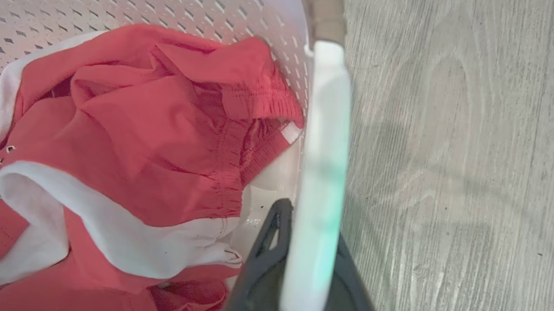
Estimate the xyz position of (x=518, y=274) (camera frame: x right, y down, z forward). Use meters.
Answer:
(0.175, 0.086, 0.217)

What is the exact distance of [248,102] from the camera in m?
0.174

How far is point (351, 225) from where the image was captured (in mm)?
240

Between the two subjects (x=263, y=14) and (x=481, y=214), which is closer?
(x=263, y=14)

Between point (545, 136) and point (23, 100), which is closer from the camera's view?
point (23, 100)

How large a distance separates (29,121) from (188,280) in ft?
0.429

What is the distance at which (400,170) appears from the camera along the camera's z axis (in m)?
0.239

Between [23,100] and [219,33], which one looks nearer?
[219,33]

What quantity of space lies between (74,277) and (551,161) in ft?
1.054

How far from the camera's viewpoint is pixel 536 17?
0.768 ft

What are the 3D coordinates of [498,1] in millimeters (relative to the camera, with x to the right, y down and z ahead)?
(177, -124, 240)

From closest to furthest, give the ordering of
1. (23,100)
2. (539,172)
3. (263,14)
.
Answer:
(263,14) < (23,100) < (539,172)

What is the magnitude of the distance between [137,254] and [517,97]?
27.6cm

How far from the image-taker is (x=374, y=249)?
235 millimetres

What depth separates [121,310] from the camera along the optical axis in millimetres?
163

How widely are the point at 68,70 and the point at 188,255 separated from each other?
127mm

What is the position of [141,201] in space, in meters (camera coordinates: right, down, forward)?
(-0.070, 0.024, 0.167)

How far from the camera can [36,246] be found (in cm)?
18.5

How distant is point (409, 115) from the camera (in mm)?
243

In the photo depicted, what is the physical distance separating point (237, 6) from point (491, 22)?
0.691 feet

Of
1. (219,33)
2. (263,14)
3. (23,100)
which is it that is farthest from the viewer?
(23,100)

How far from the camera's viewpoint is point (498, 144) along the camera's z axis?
22.9 centimetres
